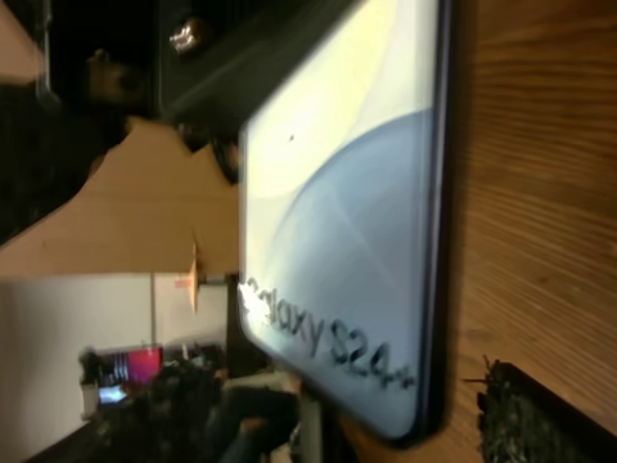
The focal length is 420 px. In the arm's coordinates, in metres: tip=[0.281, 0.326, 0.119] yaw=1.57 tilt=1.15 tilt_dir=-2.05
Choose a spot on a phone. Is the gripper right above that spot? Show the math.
Phone: pixel (345, 220)
Where the gripper would land: (351, 382)
Offset right in the picture ≈ 0.011 m
Offset up in the picture ≈ 0.037 m
Picture right, in the arm's axes = (cos(yaw), sin(yaw)) = (cos(1.57), sin(1.57)) = (0.001, 1.000)
Picture up, in the arm's axes = (-sin(yaw), cos(yaw)) = (-1.000, 0.001)
Move = offset right * picture right + offset up * picture up = 0.011 * (0.001, 1.000) + 0.037 * (-1.000, 0.001) = (-0.037, 0.011) m
Goal = tip + move = (0.281, 0.326) + (-0.037, 0.011) = (0.244, 0.337) m
Length of the move = sqrt((-0.037)^2 + 0.011^2) = 0.039 m
Lined up (within 0.02 m)? 0.039 >= 0.02, so no
